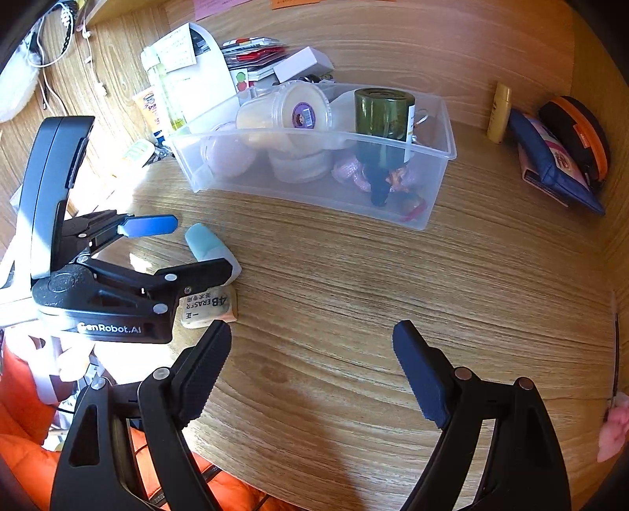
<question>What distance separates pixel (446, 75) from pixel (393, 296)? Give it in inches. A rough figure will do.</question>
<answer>15 in</answer>
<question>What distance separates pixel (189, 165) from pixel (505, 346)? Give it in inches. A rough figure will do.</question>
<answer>13 in</answer>
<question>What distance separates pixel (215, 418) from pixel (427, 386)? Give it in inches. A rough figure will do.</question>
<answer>5 in</answer>
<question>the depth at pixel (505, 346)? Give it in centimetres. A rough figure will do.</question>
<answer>11 cm</answer>
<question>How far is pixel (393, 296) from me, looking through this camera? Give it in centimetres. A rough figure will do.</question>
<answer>15 cm</answer>
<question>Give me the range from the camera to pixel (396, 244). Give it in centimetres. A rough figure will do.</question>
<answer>17 cm</answer>
